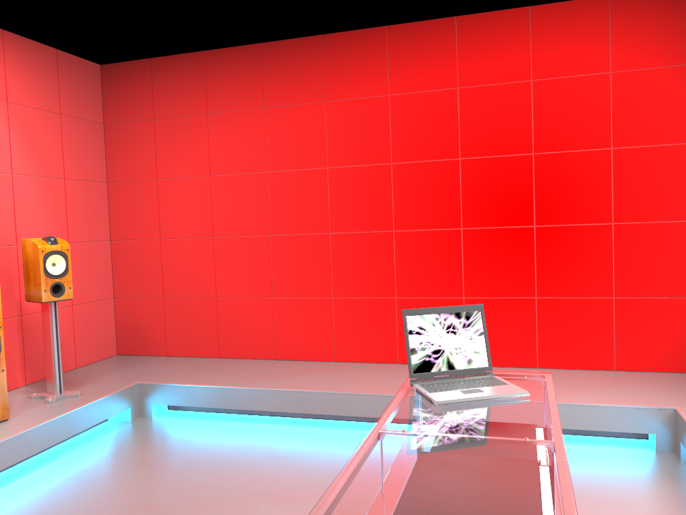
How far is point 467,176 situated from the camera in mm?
4241

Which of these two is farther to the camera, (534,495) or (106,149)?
(106,149)

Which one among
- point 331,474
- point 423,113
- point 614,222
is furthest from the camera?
point 423,113

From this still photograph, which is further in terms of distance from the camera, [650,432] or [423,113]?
[423,113]

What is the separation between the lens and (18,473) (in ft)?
10.8

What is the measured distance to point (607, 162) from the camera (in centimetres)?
397

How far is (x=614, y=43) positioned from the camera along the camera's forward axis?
154 inches

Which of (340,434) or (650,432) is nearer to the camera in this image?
(650,432)

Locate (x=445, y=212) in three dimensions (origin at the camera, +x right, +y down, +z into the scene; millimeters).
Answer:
(744, -327, 4299)

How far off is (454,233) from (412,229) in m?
0.31

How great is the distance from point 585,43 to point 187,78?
3.02 meters

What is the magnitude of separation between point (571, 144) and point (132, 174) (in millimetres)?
3486

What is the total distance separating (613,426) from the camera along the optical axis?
10.9ft

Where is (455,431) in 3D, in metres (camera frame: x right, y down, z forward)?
(0.33, 0.51, 1.74)

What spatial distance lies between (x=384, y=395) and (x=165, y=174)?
265cm

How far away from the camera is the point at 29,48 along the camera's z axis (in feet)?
14.2

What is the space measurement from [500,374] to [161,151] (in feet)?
11.8

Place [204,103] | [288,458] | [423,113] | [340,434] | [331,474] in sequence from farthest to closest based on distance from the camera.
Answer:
[204,103]
[423,113]
[340,434]
[288,458]
[331,474]

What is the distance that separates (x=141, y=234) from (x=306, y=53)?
6.72 ft

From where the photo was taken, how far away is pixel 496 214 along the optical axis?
13.8ft

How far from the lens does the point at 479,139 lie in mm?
4201

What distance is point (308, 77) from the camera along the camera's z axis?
4539 mm

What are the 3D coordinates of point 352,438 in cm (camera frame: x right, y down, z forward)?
(6, 111, 364)
